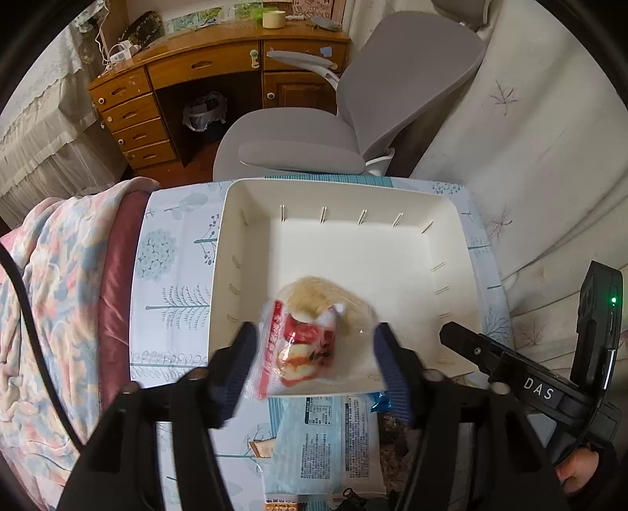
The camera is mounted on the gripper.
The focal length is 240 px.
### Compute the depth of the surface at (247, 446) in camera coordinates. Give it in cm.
24.5 cm

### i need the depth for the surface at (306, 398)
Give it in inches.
9.9 in

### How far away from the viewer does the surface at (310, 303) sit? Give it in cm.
28.5 cm

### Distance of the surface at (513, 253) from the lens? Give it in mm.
335 mm

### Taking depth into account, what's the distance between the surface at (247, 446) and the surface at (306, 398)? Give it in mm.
113 mm

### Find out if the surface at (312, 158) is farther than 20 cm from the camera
Yes

